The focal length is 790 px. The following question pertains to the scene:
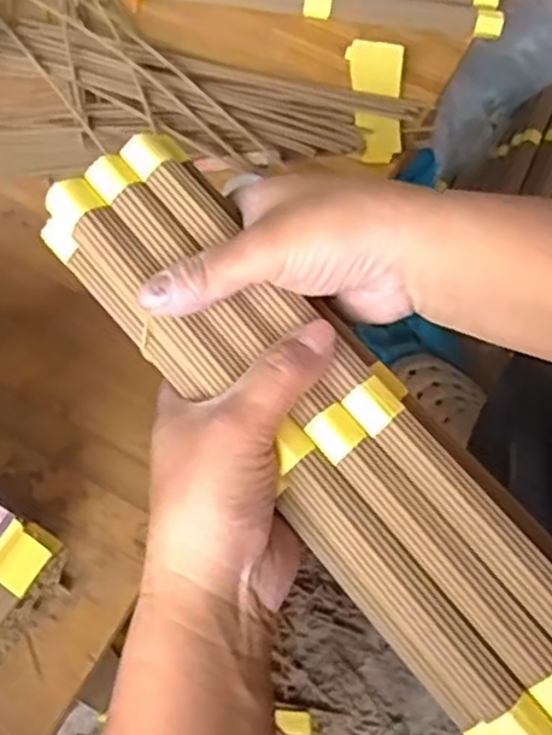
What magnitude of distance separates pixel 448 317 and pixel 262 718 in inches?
7.32

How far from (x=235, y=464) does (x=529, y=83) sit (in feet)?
2.624

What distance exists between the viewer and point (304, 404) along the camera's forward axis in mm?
351

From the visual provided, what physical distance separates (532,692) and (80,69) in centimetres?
48.8

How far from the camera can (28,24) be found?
1.941ft

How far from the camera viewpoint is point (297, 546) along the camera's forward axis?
35.7 centimetres

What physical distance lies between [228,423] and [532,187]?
73.2 cm

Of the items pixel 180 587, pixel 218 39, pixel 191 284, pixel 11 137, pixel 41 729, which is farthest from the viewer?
pixel 218 39

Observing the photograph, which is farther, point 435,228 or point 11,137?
point 11,137

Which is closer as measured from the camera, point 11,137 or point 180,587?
point 180,587

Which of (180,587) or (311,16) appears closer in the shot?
(180,587)

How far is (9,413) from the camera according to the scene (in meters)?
0.466

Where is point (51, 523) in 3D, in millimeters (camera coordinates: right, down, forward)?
(-123, 85, 438)

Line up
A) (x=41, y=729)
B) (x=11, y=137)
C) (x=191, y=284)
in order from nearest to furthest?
1. (x=191, y=284)
2. (x=41, y=729)
3. (x=11, y=137)

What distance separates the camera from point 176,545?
32.0 cm

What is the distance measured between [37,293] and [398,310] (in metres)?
0.245

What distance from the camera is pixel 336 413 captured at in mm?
350

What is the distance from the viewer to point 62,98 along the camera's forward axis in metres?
0.554

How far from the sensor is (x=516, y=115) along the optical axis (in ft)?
3.334

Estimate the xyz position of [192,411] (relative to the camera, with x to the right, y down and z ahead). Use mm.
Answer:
(-37, 19, 350)

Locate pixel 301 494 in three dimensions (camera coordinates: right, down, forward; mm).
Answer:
(11, 55, 349)

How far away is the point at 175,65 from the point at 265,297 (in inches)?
11.81

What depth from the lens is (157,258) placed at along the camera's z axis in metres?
0.370
